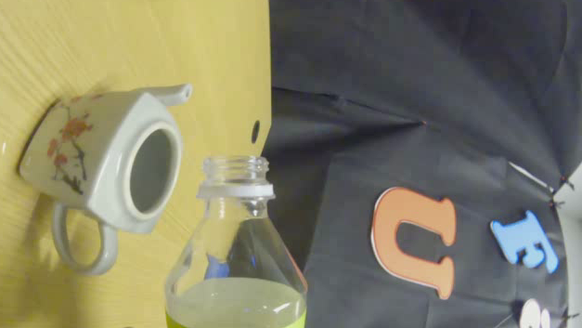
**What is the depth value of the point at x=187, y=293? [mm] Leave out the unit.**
91

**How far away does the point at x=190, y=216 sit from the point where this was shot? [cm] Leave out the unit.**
35.3

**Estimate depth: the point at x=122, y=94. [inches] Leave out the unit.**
4.4

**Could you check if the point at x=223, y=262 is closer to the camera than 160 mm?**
yes

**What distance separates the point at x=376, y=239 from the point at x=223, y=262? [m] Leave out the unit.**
0.677

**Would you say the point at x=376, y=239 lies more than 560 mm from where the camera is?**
yes

